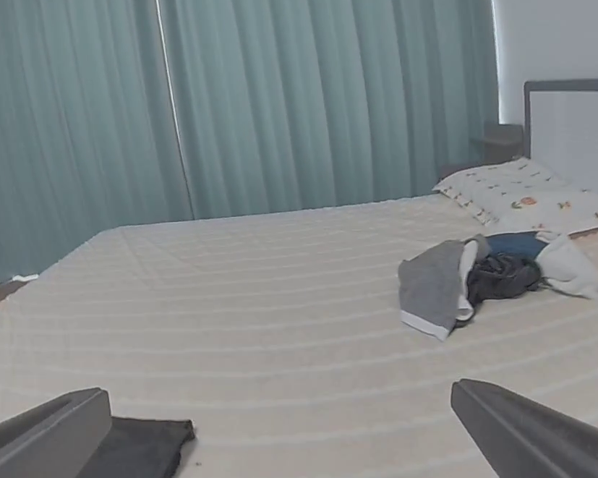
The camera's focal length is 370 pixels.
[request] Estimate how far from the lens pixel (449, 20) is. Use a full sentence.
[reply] Pixel (449, 20) lies at roughly 1.64 m from the camera.
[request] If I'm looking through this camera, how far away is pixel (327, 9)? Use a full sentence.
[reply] The photo places pixel (327, 9) at a depth of 1.64 m.
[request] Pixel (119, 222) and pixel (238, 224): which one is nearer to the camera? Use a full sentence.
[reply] For pixel (119, 222) versus pixel (238, 224), closer to the camera is pixel (238, 224).
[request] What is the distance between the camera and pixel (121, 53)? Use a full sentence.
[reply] The photo places pixel (121, 53) at a depth of 1.71 m.
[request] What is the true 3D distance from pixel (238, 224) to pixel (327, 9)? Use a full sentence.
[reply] distance from pixel (238, 224) to pixel (327, 9) is roughly 1.13 m
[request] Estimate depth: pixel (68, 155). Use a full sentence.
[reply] The photo places pixel (68, 155) at a depth of 1.92 m.
